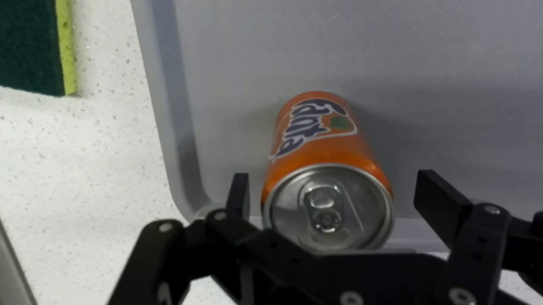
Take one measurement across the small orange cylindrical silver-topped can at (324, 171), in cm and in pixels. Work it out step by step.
Physical size ≈ 5.0 cm
Opposite edges: (266, 173), (382, 170)
Size in the image = √((382 - 266)² + (173 - 170)²) = 116 px
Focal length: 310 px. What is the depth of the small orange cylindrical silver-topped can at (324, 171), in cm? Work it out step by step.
Distance from the camera = focal length · physical size / size in the image = 310 · 5.0 / 116 = 13.4 cm
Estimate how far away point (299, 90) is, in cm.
21.1
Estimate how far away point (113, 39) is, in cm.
20.6
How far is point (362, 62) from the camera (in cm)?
20.0
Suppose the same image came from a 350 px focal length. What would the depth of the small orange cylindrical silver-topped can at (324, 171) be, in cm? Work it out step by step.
Distance from the camera = focal length · physical size / size in the image = 350 · 5.0 / 116 = 15.1 cm
